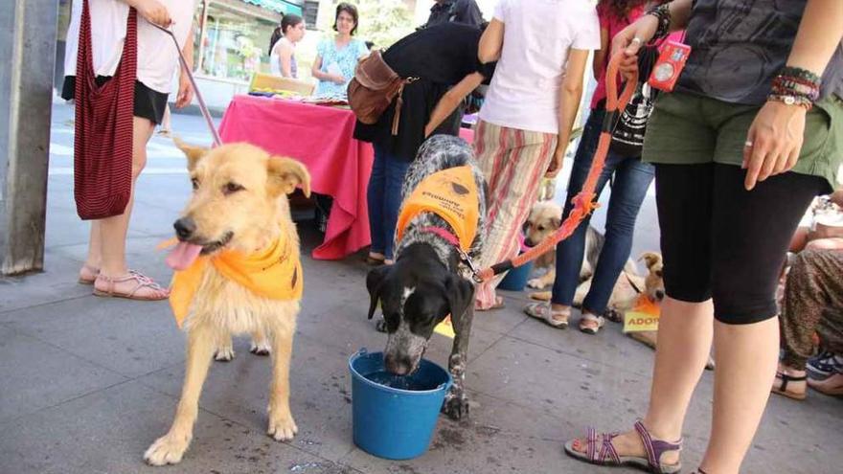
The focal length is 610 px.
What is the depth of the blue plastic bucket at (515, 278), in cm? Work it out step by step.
Endpoints: (497, 287), (532, 263)
Real span ≈ 39.7 cm
Apparent span = √((532 − 497)² + (287 − 263)²) = 42 px
Depth = focal length × real span ÷ apparent span = 610 × 39.7 ÷ 42 = 576.6 cm
